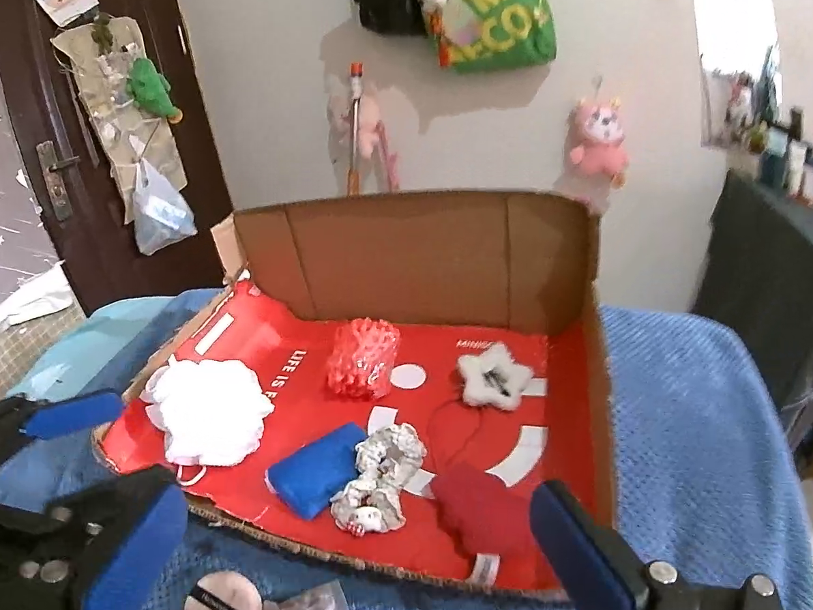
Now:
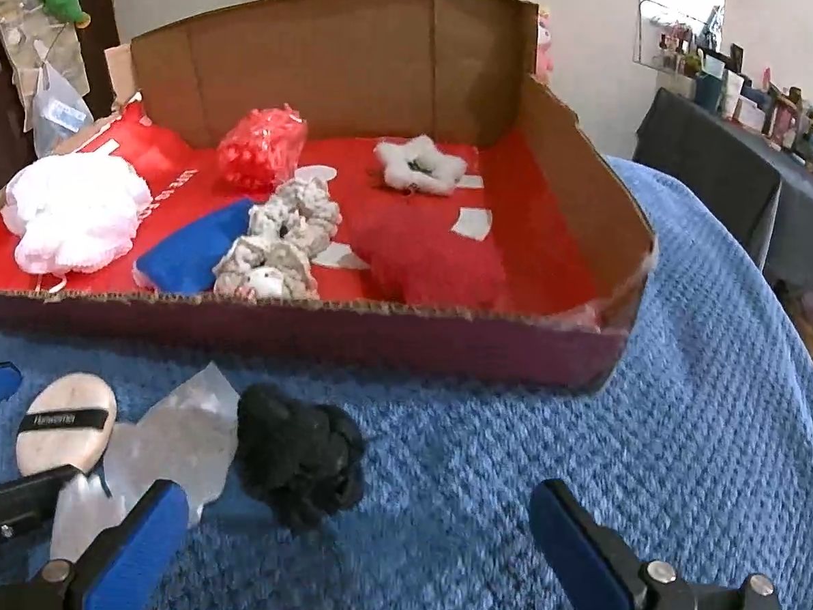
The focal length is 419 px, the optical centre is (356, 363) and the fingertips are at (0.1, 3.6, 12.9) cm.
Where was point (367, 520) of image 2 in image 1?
out of view
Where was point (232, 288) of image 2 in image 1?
[345, 519]
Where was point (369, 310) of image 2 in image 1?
[431, 582]
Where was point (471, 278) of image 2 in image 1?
[507, 537]
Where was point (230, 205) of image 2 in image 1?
[339, 429]
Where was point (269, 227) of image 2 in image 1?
[371, 466]
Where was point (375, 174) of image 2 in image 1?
[457, 383]
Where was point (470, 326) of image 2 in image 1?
[492, 594]
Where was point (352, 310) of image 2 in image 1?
[423, 583]
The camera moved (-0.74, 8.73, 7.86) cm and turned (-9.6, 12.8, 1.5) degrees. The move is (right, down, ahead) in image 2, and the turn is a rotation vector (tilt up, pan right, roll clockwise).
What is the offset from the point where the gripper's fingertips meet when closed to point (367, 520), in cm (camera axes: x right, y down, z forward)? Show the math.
In image 1: out of view, so can't triangulate
Depth by eye ≈ 12.0 cm
Right of the camera ≈ 0.3 cm
Down from the camera ≈ 4.7 cm
Offset = (right, down, depth) − fingertips = (0.3, 4.7, 12.0) − (0.1, 3.6, 12.9) = (0.2, 1.1, -0.9) cm
Between the fingers? yes
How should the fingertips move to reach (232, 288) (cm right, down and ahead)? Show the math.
In image 1: (345, 519)
Lens distortion: too large to triangulate
Depth by eye ≈ 17.4 cm
Right of the camera ≈ -5.4 cm
Down from the camera ≈ -3.3 cm
Offset = (right, down, depth) − fingertips = (-5.4, -3.3, 17.4) − (0.1, 3.6, 12.9) = (-5.5, -6.9, 4.5) cm
Between the fingers? no
